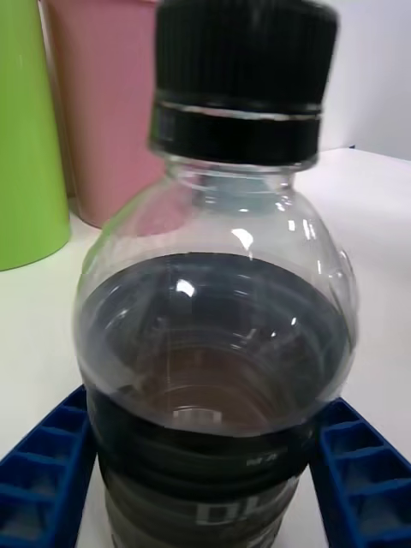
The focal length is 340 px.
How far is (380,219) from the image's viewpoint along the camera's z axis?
0.483 metres

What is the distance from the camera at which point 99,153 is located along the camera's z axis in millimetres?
357

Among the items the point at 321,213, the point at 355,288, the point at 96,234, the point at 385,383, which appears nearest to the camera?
the point at 385,383

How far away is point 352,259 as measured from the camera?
379 mm

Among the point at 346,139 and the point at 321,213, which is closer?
the point at 321,213

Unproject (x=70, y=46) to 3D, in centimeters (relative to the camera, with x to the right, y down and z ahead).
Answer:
(-12.3, -21.1, 30.6)

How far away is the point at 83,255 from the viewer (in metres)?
0.354

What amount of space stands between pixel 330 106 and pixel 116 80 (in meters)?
0.639

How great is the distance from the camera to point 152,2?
0.288 m

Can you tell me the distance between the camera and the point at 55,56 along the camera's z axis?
12.75 inches

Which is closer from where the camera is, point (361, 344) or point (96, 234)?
point (361, 344)

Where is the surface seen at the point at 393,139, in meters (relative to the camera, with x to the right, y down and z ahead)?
(0.580, -0.416, 1.021)

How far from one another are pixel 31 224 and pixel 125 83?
162mm

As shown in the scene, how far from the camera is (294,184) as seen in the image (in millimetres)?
601

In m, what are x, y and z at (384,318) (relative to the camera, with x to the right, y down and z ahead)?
(0.155, 0.037, 0.287)

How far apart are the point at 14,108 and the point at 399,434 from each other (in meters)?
0.358

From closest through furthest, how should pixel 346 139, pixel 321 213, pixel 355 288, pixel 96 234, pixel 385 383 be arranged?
pixel 385 383 < pixel 355 288 < pixel 96 234 < pixel 321 213 < pixel 346 139

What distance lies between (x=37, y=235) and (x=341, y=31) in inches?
28.86

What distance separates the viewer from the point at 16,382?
8.44 inches

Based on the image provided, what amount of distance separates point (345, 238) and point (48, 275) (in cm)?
34.6

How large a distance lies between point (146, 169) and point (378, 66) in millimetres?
761

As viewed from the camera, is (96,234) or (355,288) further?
(96,234)

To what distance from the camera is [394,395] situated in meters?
0.217
